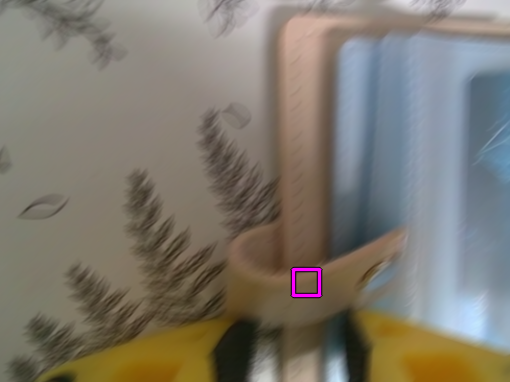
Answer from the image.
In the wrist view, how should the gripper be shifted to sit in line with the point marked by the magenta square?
right by 0.1 inches / up by 0.7 inches
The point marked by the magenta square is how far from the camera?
~3.2 inches
